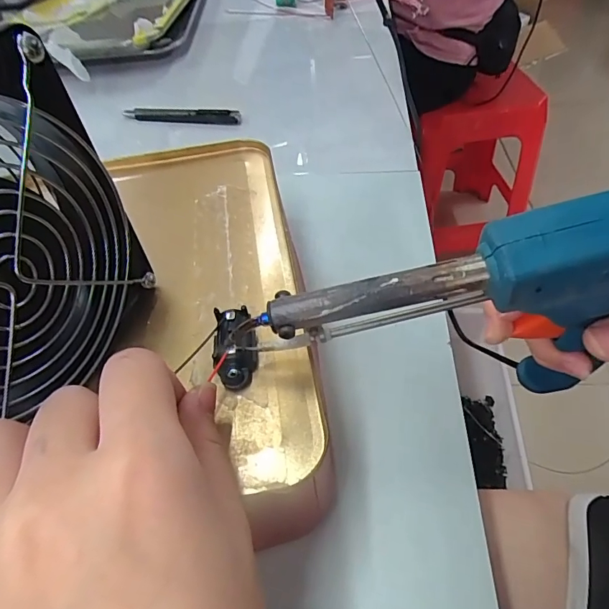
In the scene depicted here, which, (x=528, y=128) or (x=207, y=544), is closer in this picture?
(x=207, y=544)

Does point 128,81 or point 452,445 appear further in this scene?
point 128,81

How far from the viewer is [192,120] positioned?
1.498 feet

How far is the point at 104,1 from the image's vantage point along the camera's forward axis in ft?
2.274

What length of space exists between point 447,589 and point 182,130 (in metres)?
0.450

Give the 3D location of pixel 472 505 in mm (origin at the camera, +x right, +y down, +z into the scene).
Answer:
(78, 94, 207)

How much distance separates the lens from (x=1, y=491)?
109mm

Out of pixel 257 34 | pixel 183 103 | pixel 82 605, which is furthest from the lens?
pixel 257 34

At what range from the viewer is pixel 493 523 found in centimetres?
35.0

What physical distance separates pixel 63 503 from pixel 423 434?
6.89 inches

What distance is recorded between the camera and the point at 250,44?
0.598 metres

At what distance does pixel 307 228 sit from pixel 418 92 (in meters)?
0.828

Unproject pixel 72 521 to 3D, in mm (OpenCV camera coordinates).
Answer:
(-51, 47, 97)

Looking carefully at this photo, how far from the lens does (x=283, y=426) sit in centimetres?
17.1

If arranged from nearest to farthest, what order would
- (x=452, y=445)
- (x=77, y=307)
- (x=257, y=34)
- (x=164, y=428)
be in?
(x=164, y=428) → (x=77, y=307) → (x=452, y=445) → (x=257, y=34)

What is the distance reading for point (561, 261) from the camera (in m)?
0.142

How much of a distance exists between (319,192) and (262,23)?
41.3 centimetres

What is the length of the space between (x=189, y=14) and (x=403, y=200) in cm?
49.6

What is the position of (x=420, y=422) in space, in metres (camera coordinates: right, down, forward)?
(0.061, 0.062, 0.232)

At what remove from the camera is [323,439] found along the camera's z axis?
0.165m

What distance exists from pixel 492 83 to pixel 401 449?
1025 millimetres

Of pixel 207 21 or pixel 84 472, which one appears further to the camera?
pixel 207 21

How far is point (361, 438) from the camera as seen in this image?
23.0 cm
